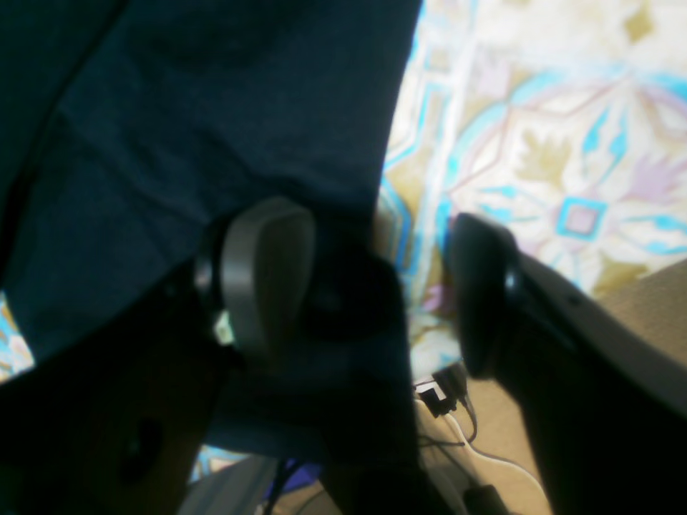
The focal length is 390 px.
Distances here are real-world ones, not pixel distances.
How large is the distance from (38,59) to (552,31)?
0.17m

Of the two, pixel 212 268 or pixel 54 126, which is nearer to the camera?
pixel 212 268

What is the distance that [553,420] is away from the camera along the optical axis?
0.231 ft

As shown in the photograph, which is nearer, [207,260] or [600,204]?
[207,260]

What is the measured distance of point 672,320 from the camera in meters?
0.81

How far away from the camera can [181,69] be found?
0.418 feet

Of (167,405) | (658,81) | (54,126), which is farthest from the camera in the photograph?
(54,126)

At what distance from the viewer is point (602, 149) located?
0.11 m

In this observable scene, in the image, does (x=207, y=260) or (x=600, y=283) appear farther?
(x=600, y=283)

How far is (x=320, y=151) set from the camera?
0.13 metres

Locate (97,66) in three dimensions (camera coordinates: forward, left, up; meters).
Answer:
(0.133, 0.081, 0.063)

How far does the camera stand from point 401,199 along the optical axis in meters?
0.13

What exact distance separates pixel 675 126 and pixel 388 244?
9.0 centimetres

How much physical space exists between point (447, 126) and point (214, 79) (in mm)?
75

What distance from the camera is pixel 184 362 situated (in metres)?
0.08

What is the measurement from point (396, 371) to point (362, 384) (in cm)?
1.4

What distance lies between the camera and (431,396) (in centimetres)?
92.5

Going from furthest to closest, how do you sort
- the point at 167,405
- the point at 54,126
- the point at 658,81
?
the point at 54,126 > the point at 658,81 > the point at 167,405

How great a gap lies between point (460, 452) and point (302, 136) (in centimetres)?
106.2

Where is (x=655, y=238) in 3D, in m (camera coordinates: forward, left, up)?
(0.113, -0.095, 0.006)

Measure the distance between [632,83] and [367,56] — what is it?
0.08 m

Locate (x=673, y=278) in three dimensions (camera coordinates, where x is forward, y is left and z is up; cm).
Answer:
(79.5, -70.8, -4.6)

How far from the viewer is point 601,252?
11.8cm
